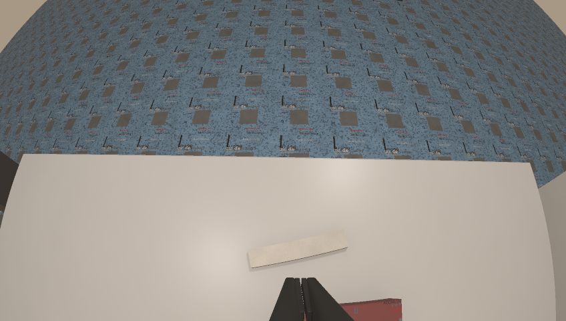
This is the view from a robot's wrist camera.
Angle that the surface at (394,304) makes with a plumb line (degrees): 88
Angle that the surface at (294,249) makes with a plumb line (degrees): 90
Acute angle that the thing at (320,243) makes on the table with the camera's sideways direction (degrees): 11
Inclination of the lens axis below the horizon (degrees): 62
